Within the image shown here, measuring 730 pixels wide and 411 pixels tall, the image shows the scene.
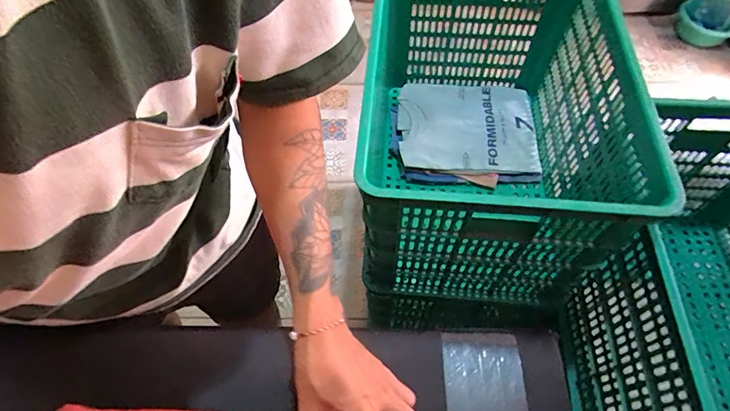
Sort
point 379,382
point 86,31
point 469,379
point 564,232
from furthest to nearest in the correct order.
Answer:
point 564,232 → point 469,379 → point 379,382 → point 86,31

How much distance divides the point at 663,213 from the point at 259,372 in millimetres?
515

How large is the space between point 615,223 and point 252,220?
18.99 inches

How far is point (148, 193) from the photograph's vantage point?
0.293 meters

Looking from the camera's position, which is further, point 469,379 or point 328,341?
point 469,379

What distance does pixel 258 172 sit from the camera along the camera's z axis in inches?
16.03

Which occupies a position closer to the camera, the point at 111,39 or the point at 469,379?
the point at 111,39

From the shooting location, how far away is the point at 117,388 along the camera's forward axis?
55.2cm

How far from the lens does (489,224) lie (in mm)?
602

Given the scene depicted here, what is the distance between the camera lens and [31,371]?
56.6 centimetres

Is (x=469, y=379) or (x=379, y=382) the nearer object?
(x=379, y=382)

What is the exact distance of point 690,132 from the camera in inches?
30.71

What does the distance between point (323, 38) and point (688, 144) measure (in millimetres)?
804

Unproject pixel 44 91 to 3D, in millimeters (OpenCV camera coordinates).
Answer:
(-146, -52, 192)

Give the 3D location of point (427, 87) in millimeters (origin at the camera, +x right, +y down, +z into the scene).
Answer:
(166, -313, 1118)

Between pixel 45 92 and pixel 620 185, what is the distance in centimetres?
75.7

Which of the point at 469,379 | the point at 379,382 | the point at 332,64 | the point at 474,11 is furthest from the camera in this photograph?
the point at 474,11

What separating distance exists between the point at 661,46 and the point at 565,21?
1.260m

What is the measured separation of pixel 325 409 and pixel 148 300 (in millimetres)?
251

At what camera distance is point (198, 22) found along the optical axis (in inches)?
9.81

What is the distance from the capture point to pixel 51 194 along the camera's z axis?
230 mm

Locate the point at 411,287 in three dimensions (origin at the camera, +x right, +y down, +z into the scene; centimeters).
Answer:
(9.8, 17.1, 88.1)

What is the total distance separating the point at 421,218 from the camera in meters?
0.619
